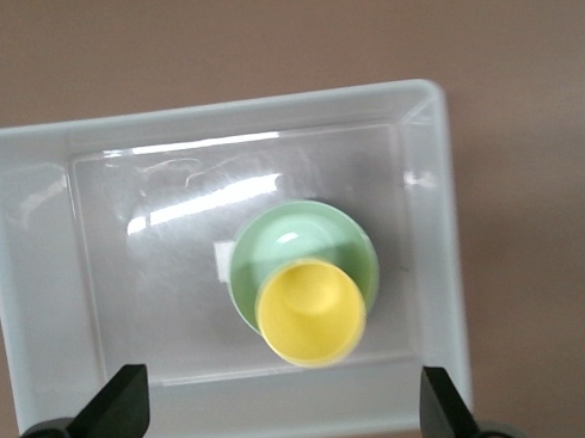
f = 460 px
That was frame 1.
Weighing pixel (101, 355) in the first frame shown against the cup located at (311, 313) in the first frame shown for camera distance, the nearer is the cup located at (311, 313) in the first frame shown.
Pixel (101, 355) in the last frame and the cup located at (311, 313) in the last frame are 208 millimeters apart.
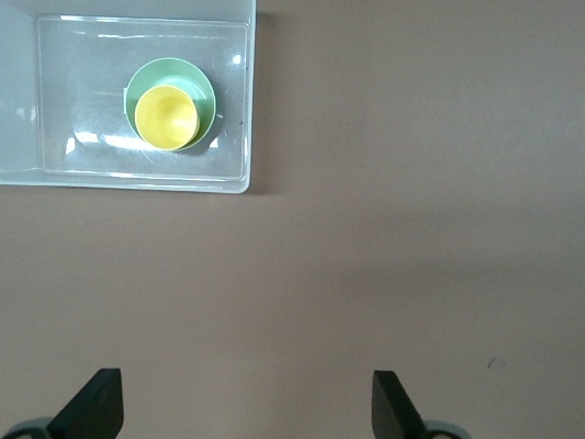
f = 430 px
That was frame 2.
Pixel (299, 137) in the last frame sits 612 millimeters from the camera.
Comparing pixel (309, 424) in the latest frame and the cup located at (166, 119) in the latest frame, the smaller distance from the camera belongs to the cup located at (166, 119) in the latest frame.
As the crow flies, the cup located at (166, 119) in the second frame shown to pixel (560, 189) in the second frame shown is 568 millimeters.
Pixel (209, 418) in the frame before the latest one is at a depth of 369 millimeters.
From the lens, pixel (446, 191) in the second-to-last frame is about 310 millimeters away.
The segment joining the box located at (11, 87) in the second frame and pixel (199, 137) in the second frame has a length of 250 millimeters.
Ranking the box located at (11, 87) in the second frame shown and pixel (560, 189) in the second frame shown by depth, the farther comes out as pixel (560, 189) in the second frame shown.
